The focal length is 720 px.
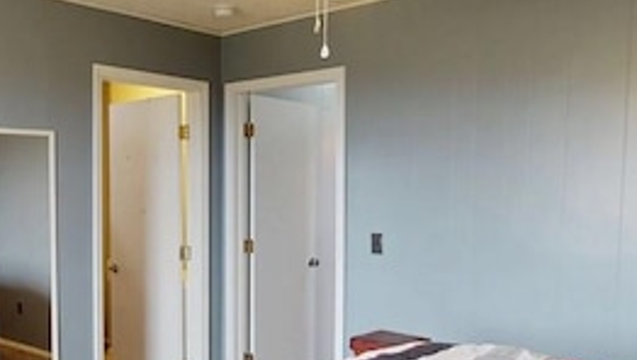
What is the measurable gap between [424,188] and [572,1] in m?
0.97

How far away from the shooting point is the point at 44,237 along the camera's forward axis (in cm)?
328

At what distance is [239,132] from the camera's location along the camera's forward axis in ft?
13.8

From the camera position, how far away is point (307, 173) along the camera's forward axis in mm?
4661

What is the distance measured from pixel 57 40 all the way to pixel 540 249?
238 cm

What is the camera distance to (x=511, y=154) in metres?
3.31

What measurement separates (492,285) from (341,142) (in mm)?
1021

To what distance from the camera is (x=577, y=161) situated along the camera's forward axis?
3.17 meters

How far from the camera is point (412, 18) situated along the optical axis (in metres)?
3.59

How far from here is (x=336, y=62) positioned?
12.5 feet

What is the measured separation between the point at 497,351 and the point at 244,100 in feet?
7.49

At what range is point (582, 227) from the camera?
3.16 m

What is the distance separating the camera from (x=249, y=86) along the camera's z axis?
163 inches

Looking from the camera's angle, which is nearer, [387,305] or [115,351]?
[387,305]

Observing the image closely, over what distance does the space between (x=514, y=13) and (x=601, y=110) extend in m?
0.56

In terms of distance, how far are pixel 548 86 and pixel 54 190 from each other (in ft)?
7.34

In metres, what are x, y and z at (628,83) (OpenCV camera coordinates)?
(1.16, -0.35, 3.09)

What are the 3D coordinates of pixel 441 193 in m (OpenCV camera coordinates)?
(0.54, 0.07, 3.48)

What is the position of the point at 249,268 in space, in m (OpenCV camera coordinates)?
(-0.42, 0.53, 4.20)

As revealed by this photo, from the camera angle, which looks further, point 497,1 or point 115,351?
point 115,351

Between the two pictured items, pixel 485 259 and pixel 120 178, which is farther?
pixel 120 178
